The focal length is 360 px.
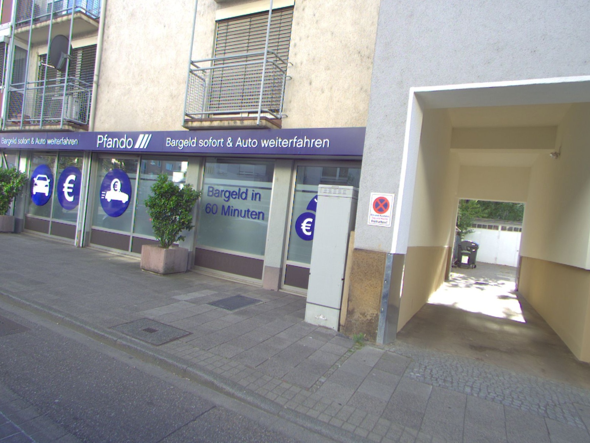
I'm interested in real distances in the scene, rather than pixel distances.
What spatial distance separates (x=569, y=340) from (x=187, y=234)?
716cm

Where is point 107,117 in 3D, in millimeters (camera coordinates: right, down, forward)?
(-4859, -2598, 9365)

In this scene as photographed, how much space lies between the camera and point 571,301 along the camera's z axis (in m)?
5.96

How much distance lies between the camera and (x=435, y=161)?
23.1 feet

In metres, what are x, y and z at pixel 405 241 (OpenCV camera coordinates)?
(1.41, 0.26, 4.70)

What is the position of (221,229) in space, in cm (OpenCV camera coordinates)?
(-173, 19, 845)

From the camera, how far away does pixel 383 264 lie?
15.0ft

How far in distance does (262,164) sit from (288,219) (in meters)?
1.93

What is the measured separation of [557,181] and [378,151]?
17.9 feet

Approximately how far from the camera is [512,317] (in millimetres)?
7604

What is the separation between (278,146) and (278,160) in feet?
1.73

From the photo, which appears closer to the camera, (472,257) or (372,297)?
(372,297)

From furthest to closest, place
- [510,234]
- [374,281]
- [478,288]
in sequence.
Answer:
1. [510,234]
2. [478,288]
3. [374,281]

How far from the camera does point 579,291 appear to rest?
18.3ft

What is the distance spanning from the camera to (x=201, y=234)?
8078 mm

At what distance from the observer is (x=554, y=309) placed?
23.2 feet

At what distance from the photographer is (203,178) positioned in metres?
7.92

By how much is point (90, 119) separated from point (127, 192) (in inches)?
91.4

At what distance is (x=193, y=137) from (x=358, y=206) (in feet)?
13.3

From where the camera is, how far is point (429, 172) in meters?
6.48

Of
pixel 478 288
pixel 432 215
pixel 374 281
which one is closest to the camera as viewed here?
pixel 374 281

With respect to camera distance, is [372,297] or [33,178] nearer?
[372,297]

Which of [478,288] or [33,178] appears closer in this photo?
[33,178]
